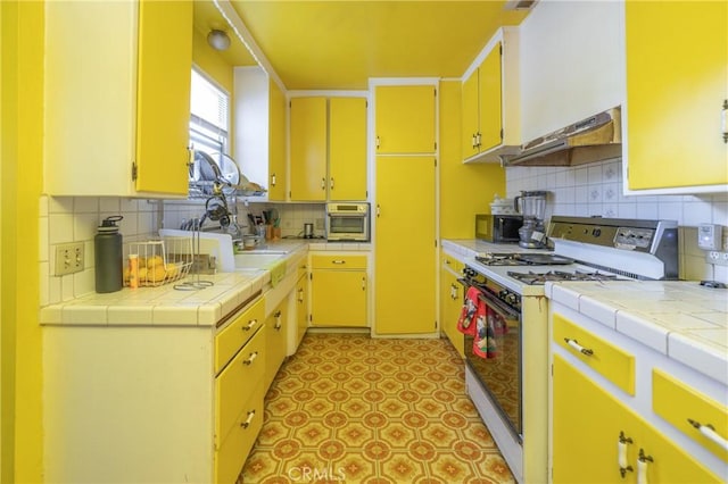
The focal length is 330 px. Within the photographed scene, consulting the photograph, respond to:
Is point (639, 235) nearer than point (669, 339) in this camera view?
No

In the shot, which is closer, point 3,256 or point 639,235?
point 3,256

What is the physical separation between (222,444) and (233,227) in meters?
1.59

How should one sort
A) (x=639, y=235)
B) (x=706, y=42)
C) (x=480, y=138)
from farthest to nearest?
(x=480, y=138)
(x=639, y=235)
(x=706, y=42)

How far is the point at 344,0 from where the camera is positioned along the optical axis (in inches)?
79.7

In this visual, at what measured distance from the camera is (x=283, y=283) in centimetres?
224

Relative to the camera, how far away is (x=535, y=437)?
1349mm

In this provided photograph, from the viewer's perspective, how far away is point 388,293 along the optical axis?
10.3 ft

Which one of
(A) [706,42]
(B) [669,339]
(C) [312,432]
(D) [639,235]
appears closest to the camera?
(B) [669,339]

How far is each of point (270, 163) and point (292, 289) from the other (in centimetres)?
114

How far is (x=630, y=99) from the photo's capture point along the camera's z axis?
49.1 inches

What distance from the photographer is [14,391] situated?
1.09 metres

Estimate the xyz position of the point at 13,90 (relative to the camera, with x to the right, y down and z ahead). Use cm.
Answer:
(-112, -48, 106)

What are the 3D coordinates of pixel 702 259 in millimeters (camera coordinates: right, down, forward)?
(1306, 68, 1283)

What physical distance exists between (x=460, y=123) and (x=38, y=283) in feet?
10.3

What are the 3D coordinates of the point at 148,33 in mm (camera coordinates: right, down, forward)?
(-771, -746, 1188)

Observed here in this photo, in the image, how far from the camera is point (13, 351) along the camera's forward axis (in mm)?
1083

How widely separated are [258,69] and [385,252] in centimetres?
197

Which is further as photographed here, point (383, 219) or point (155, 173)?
point (383, 219)

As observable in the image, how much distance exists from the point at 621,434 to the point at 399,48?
2671mm

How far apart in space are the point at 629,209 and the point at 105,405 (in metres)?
2.35

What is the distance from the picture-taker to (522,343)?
1.36 metres

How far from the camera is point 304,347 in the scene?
116 inches
